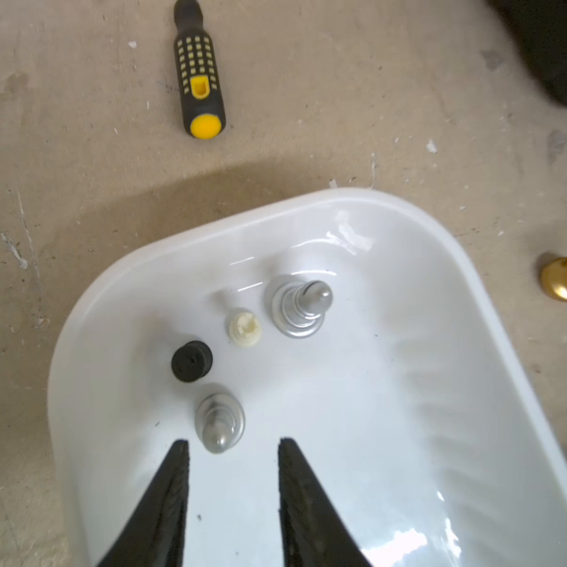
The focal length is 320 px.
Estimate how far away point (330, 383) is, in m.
0.172
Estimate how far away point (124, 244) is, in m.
0.188
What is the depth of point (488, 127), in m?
0.213
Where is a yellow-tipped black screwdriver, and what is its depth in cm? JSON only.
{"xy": [194, 50], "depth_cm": 18.9}
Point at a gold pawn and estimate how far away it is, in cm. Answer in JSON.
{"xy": [566, 278], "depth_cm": 18.0}
